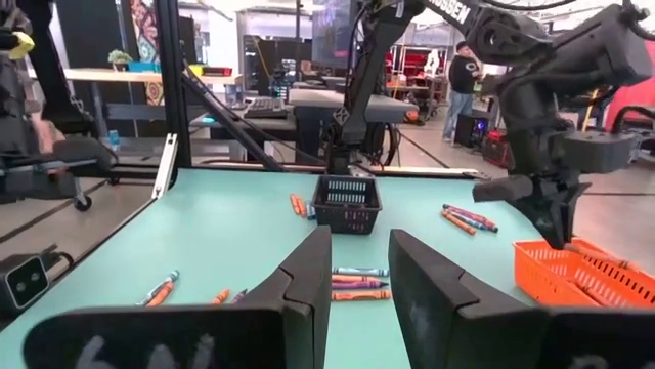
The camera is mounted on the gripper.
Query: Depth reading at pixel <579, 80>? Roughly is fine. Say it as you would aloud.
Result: Thirteen inches
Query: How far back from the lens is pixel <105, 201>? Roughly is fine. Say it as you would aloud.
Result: One hundred one inches
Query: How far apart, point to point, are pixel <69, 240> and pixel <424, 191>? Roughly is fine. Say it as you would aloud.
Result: Eighty-eight inches
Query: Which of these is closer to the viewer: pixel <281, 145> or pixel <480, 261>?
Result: Pixel <480, 261>
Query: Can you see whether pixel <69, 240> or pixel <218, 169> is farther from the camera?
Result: Pixel <69, 240>
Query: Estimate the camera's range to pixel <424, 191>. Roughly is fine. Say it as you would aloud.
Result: Twenty-nine inches
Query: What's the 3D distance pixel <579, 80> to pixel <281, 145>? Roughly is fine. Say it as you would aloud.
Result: Thirty-six inches
